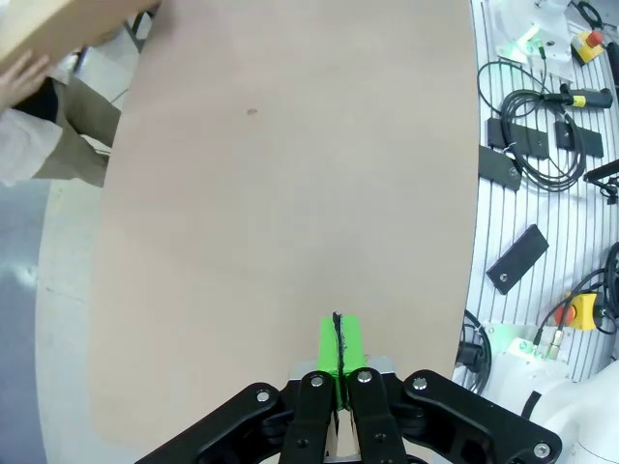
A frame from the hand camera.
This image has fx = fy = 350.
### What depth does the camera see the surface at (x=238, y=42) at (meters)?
Its depth is about 0.527 meters.

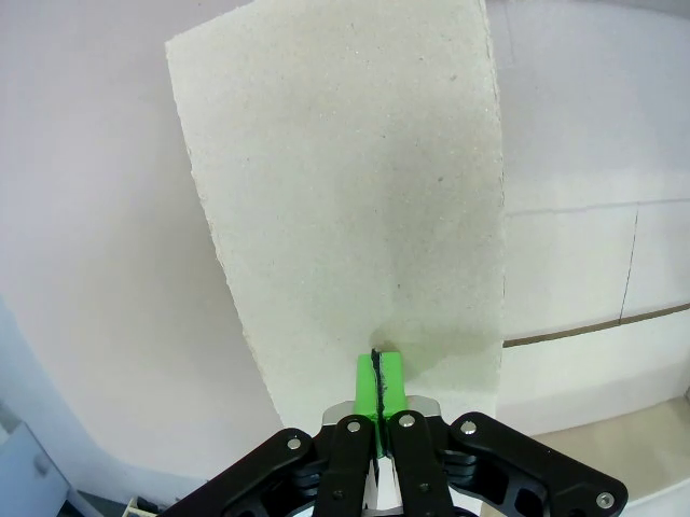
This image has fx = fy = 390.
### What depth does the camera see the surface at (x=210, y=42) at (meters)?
Its depth is about 0.109 meters.

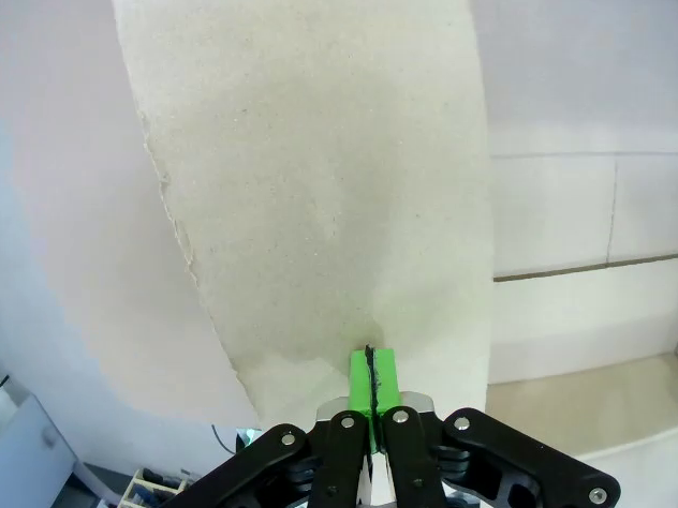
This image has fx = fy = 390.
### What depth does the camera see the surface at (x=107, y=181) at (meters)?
Its depth is about 0.306 meters.

